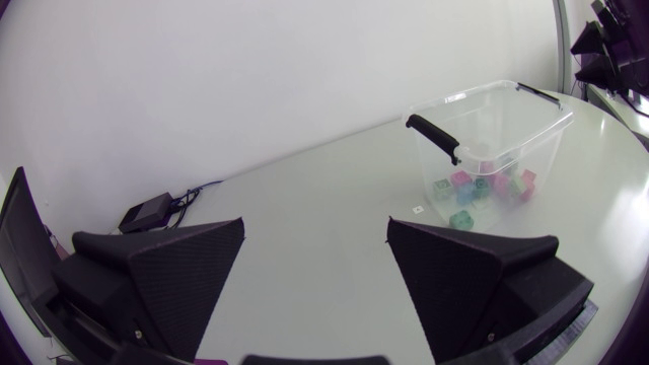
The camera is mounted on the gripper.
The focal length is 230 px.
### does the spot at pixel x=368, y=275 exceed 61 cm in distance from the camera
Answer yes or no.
No

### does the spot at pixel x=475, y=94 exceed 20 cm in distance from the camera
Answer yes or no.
Yes

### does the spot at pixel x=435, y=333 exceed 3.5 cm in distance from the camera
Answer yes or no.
Yes

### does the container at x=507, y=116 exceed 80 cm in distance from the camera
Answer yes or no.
No

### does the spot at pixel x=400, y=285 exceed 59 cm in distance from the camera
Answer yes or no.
No

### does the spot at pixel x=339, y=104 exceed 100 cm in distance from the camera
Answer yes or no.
No

